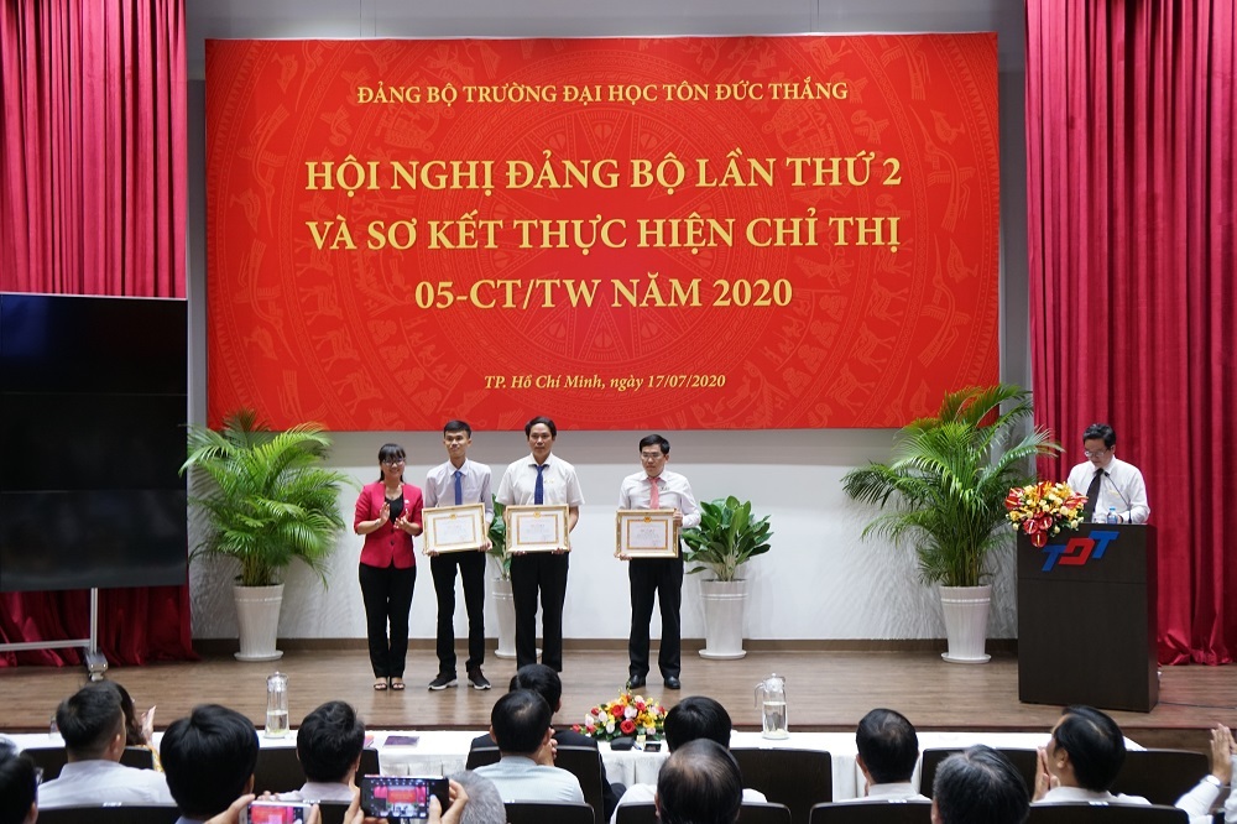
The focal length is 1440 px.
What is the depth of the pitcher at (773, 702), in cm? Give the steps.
Endpoints: (770, 675), (774, 739)
Actual span: about 26.7 cm
Apparent span = sqrt((774 - 770)^2 + (739 - 675)^2) = 64 px
Distance from the camera = focal length * actual span / apparent span = 1440 * 26.7 / 64 = 600.8 cm
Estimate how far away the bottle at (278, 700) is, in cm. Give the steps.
Endpoints: (277, 671), (276, 738)
Actual span: about 29.3 cm
Apparent span = sqrt((277 - 276)^2 + (738 - 671)^2) = 67 px
Distance from the camera = focal length * actual span / apparent span = 1440 * 29.3 / 67 = 629.7 cm
